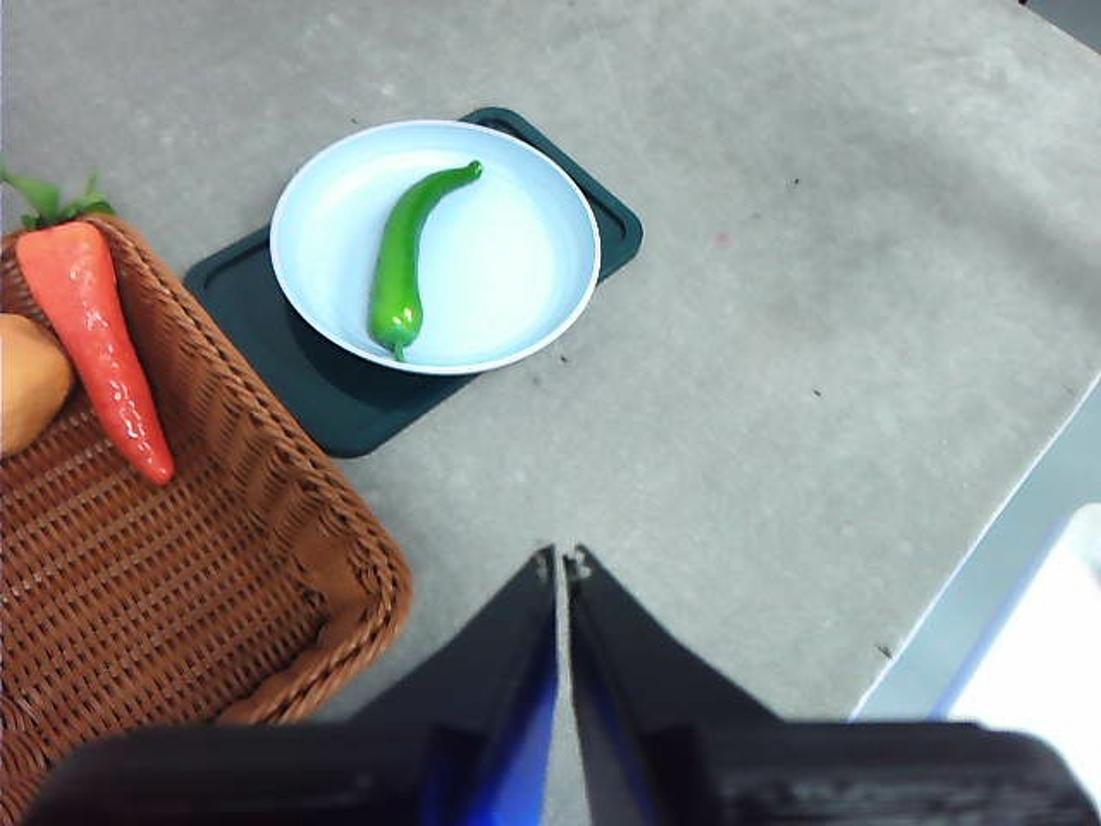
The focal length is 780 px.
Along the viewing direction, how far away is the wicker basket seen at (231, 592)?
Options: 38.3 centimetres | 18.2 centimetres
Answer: 38.3 centimetres
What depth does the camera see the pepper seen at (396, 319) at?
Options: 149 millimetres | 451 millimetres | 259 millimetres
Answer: 451 millimetres
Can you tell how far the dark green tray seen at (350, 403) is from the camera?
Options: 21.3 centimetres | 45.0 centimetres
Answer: 45.0 centimetres
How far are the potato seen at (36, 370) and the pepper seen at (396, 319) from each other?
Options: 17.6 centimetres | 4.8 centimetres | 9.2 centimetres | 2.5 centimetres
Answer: 17.6 centimetres
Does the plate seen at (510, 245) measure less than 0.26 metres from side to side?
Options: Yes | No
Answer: Yes
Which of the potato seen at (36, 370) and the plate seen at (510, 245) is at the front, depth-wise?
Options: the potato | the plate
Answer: the potato
